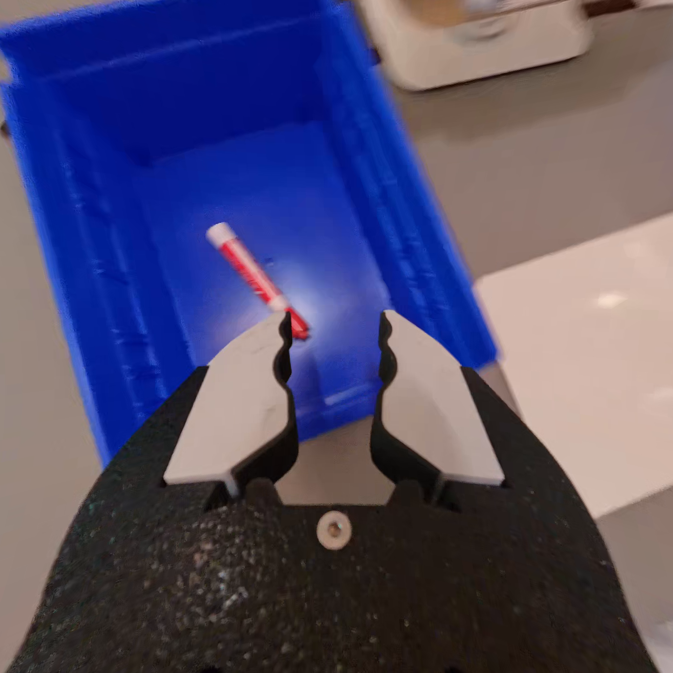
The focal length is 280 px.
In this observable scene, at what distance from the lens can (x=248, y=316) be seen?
0.827ft

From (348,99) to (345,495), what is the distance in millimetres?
314

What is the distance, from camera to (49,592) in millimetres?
45

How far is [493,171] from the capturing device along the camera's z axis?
288mm

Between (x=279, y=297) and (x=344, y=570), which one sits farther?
(x=279, y=297)

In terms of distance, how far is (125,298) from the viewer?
0.628 ft

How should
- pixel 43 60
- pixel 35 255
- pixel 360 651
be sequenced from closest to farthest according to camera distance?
pixel 360 651 → pixel 43 60 → pixel 35 255

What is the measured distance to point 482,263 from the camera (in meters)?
0.274

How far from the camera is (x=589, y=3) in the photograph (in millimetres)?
323

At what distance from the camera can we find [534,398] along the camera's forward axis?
25.8 centimetres

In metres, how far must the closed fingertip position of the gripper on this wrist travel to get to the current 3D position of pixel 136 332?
0.142

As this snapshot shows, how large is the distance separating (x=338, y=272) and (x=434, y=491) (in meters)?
0.221

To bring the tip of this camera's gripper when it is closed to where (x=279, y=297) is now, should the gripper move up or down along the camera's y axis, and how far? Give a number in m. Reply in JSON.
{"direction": "up", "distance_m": 0.023}

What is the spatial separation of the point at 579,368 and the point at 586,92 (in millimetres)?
301

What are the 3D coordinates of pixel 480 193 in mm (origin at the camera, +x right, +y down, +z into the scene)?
(145, -144, 284)

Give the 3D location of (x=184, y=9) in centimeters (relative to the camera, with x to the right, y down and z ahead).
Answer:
(-9.8, -21.2, 18.3)

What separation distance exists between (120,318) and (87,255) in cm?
4.2

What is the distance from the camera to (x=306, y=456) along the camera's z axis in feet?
0.797

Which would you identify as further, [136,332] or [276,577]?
[136,332]

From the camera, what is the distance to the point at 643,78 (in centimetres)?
31.3

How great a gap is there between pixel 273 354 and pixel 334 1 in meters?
0.246

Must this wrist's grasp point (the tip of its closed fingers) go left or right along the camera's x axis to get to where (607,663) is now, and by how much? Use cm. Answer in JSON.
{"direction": "right", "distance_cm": 3.6}

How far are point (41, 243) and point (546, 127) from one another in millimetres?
441

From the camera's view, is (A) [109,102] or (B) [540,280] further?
(B) [540,280]

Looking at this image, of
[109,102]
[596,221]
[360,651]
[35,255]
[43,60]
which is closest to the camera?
[360,651]

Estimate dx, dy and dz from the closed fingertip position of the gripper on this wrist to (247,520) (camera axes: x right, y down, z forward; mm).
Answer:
(-15, 43, -93)

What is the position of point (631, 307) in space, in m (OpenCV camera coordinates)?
(0.286, -0.028, 0.274)
